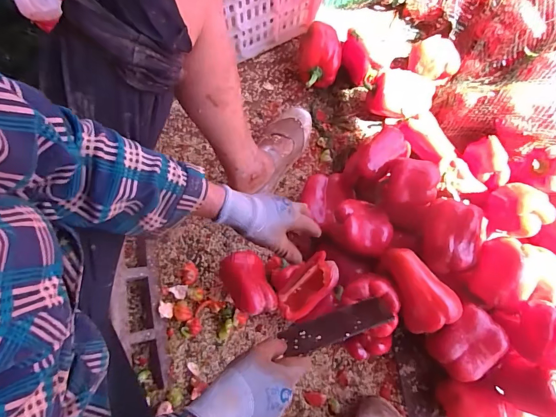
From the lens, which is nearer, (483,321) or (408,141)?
(483,321)

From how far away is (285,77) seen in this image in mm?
795

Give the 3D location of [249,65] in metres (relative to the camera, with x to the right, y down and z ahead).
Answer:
(-0.062, -0.315, 0.795)

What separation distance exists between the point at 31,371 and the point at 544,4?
85.5 centimetres

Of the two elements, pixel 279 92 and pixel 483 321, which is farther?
pixel 279 92

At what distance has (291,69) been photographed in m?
0.796

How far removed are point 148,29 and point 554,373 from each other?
68.6cm

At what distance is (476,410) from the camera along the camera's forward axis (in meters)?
0.577

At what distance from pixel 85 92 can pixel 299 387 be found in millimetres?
577

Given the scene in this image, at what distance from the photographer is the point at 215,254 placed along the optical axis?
2.309 feet

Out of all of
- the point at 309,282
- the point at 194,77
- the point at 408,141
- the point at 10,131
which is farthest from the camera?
the point at 408,141

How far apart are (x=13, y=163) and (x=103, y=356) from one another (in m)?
0.205

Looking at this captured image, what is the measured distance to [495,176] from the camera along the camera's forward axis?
61.2 centimetres

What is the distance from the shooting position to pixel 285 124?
71.9cm

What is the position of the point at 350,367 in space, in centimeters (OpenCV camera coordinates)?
(13.3, 29.3, 66.5)

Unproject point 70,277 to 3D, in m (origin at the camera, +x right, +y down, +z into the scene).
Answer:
(-0.191, 0.064, 0.333)

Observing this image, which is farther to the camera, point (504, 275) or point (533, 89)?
point (533, 89)

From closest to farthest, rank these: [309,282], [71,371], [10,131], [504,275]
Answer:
[10,131] → [71,371] → [504,275] → [309,282]

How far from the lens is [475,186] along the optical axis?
0.608m

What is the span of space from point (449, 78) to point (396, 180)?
0.299m

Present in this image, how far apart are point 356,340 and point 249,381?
0.233 meters

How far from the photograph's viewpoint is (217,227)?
721 millimetres

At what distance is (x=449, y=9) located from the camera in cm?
72.9
